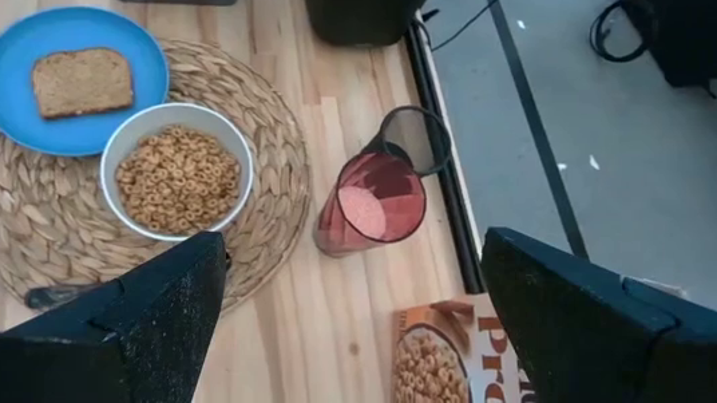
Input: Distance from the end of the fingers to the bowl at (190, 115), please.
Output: 0.416m
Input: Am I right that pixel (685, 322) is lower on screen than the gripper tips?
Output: yes
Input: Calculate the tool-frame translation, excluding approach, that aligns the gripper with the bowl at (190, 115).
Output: left by 0.155m; down by 0.064m
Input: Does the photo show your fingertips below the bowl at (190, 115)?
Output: yes
